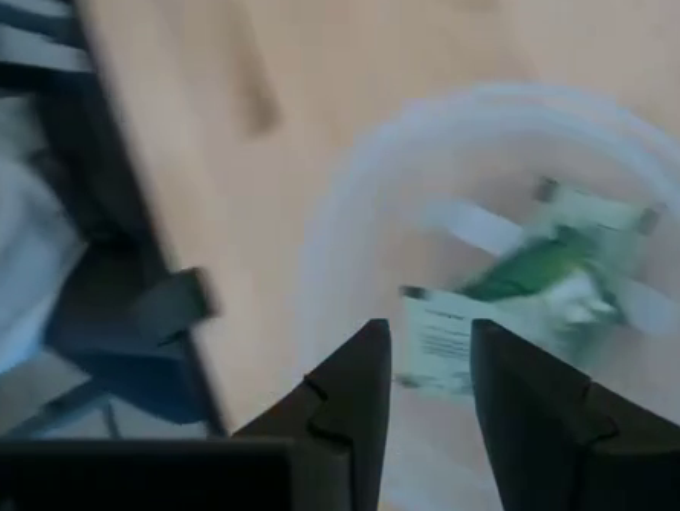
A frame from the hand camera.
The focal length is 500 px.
1. Is the spot at (x=679, y=266) or is the spot at (x=139, y=72) the farther one from the camera?
The spot at (x=139, y=72)
2. From where this photo was taken, how far away is the bin @ (x=546, y=101), in centimeters? No need to be exact. Don't use digits.
Fourteen centimetres
3. Figure out whether the spot at (x=260, y=426) or the spot at (x=670, y=83) is nearer the camera.
The spot at (x=260, y=426)
4. How far from the camera would you say the spot at (x=608, y=380) is, in centimeters? No need to be exact. Don't use digits.
Fourteen centimetres
